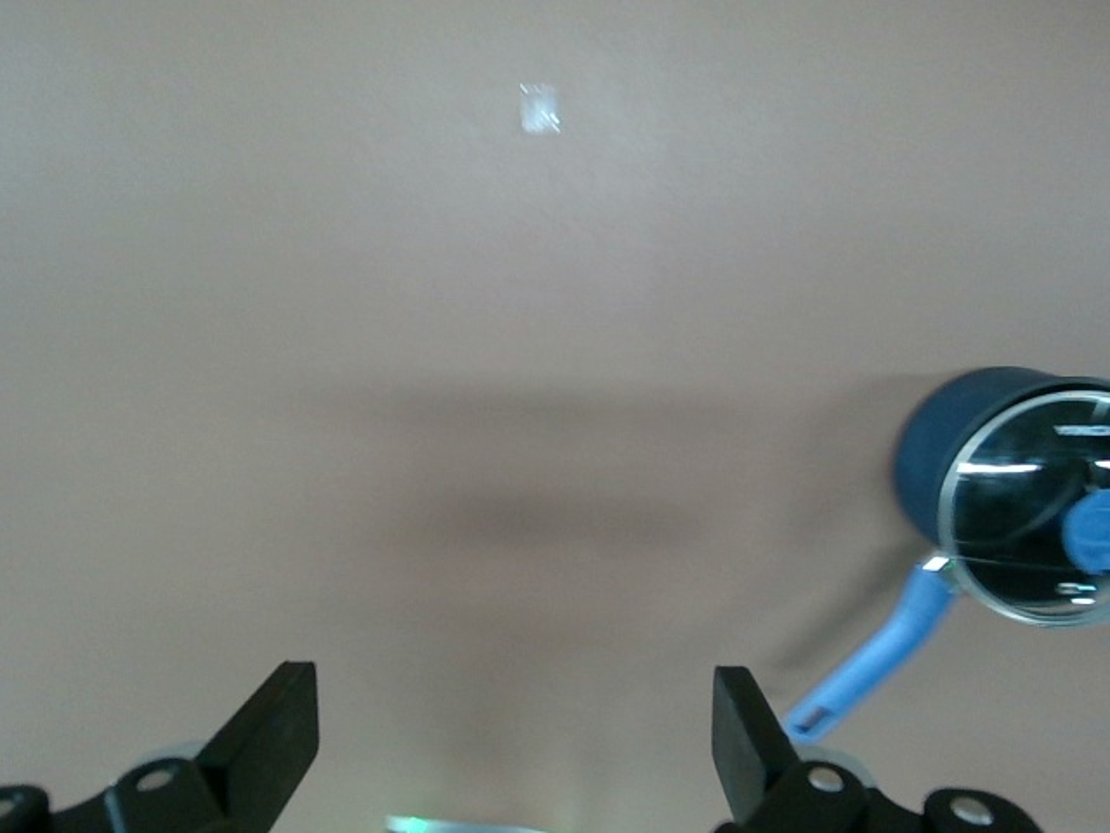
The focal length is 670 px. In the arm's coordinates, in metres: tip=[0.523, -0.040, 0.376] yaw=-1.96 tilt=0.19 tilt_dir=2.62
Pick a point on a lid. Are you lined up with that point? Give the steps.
Lid: pixel (1027, 472)
Where the gripper would land: (558, 370)
Error right in the picture ≈ 0.324 m
Error up in the picture ≈ -0.060 m
Picture right, in the arm's axes = (cos(yaw), sin(yaw)) = (cos(-1.96), sin(-1.96)) = (-0.379, -0.925)
Picture up, in the arm's axes = (-sin(yaw), cos(yaw)) = (0.925, -0.379)
Move = error right × picture right + error up × picture up = 0.324 × (-0.379, -0.925) + (-0.060) × (0.925, -0.379) = (-0.178, -0.277) m
Goal = tip + move = (0.523, -0.040) + (-0.178, -0.277) = (0.345, -0.317) m
Distance to move = √((-0.178)² + (-0.277)²) = 0.329 m
Lined up (within 0.02 m)? 0.329 ≥ 0.02, so no
